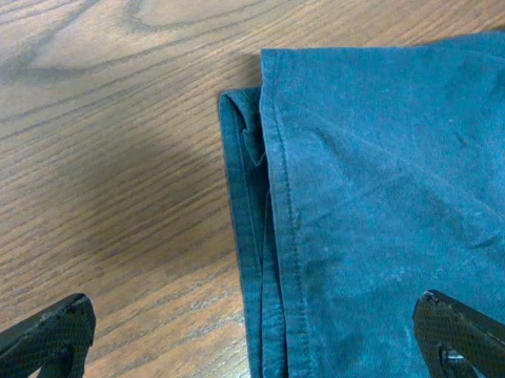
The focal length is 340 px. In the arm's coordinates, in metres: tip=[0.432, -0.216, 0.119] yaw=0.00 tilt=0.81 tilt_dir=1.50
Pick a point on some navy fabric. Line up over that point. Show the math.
Navy fabric: at (407, 150)
Spot straight below the gripper: (236, 313)
Gap right in the image ≈ 0.123 m
Gap up in the image ≈ 0.116 m
Image right, in the arm's axes = (cos(yaw), sin(yaw)) = (cos(0.00), sin(0.00)) = (1.000, 0.000)
Image up, in the arm's axes = (-sin(yaw), cos(yaw)) = (0.000, 1.000)
Move = gap right × image right + gap up × image up = 0.123 × (1.000, 0.000) + 0.116 × (0.000, 1.000) = (0.123, 0.116) m
New position = tip + move = (0.432, -0.216) + (0.123, 0.116) = (0.555, -0.100) m
Length of the move = √(0.123² + 0.116²) = 0.169 m
Lined up to begin with (within 0.02 m)? 0.169 ≥ 0.02, so no
